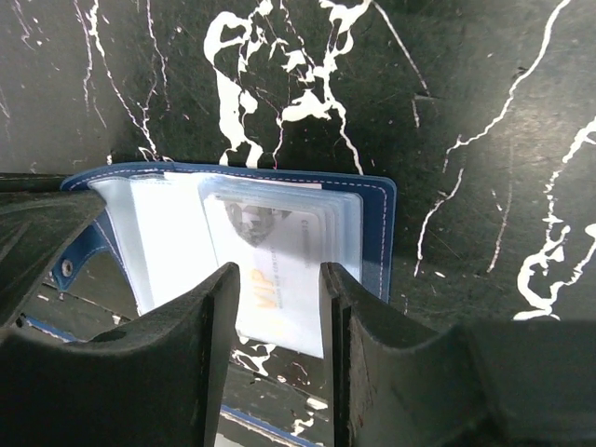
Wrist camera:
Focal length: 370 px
Turning the photo upside down by spinning it 180 degrees, on which side would the card holder at pixel (179, 219) appear, right or left?
A. left
B. right
B
If we cropped this photo down to only its right half, would the part of the card holder at pixel (179, 219) still be in it?
A. yes
B. no
B
